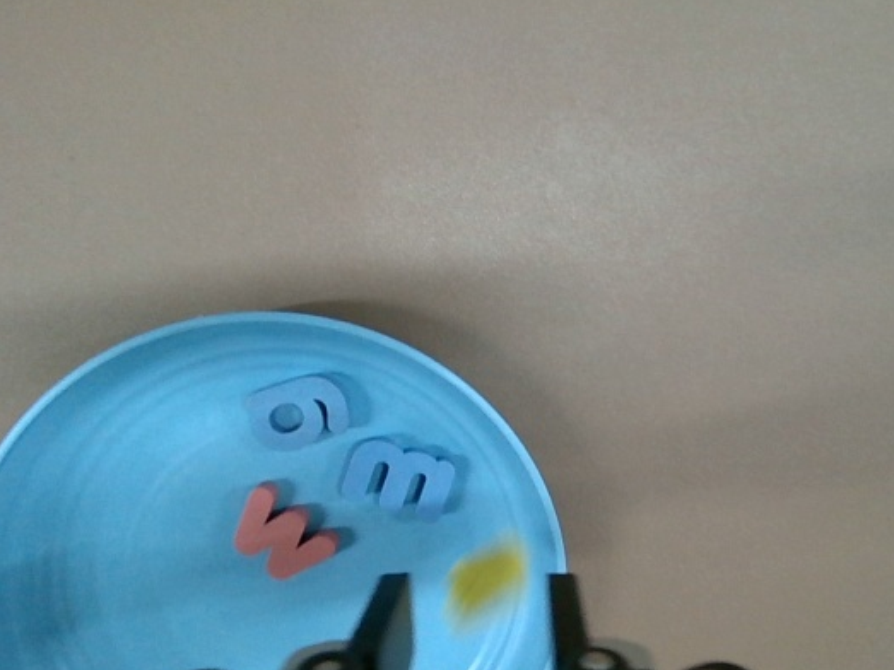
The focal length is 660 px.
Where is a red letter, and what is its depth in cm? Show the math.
Position in the image: (281, 534)
Endpoints: (245, 508), (316, 564)
Span in the image = √((316 - 245)² + (564 - 508)²) = 90 px
Actual span ≈ 3.2 cm
Depth = focal length · actual span / span in the image = 660 · 3.2 / 90 = 23.5 cm
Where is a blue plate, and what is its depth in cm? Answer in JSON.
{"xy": [108, 638], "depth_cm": 23.3}
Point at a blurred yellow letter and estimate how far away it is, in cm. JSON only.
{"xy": [489, 576], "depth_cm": 24.6}
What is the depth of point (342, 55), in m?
0.22
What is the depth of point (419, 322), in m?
0.24
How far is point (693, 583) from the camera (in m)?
0.26
